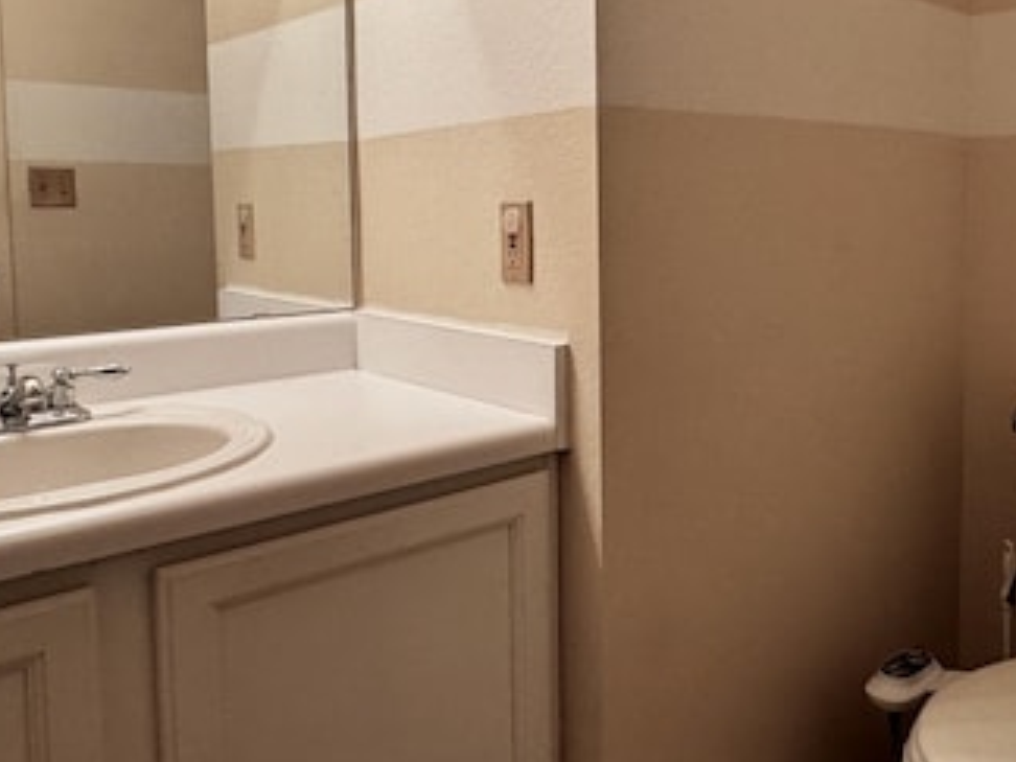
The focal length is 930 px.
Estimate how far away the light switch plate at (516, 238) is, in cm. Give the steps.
Edge pixels: (515, 201), (517, 286)
Physical size: about 11.5 cm
Apparent size = sqrt((517 - 515)^2 + (286 - 201)^2) = 85 px
Distance from the camera = focal length * physical size / apparent size = 930 * 11.5 / 85 = 125.8 cm
